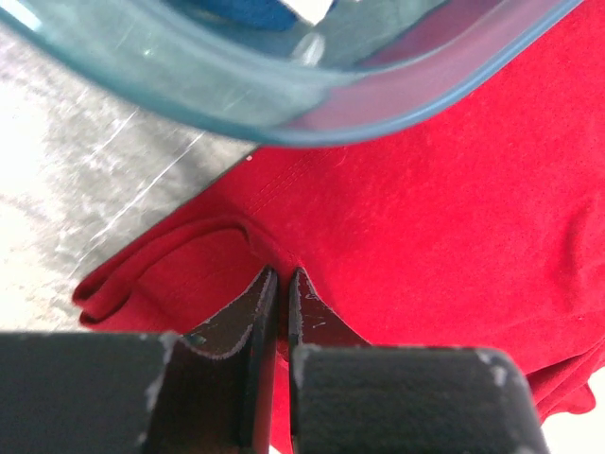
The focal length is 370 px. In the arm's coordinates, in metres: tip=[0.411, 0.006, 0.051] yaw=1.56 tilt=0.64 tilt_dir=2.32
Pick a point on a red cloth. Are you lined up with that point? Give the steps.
Red cloth: at (452, 231)
Spot straight below the gripper: (256, 239)
Offset right in the picture ≈ 0.136 m
Offset up in the picture ≈ -0.027 m, ignoring height (the point only appears above the landing spot because of the viewpoint)
Picture right, in the arm's axes = (cos(yaw), sin(yaw)) = (cos(1.56), sin(1.56)) = (0.011, 1.000)
Picture up, in the arm's axes = (-sin(yaw), cos(yaw)) = (-1.000, 0.011)
Move = offset right × picture right + offset up × picture up = 0.136 × (0.011, 1.000) + (-0.027) × (-1.000, 0.011) = (0.028, 0.136) m
Goal = tip + move = (0.411, 0.006) + (0.028, 0.136) = (0.439, 0.142) m
Length of the move = √(0.028² + 0.136²) = 0.139 m
Lined up (within 0.02 m)? 0.139 ≥ 0.02, so no
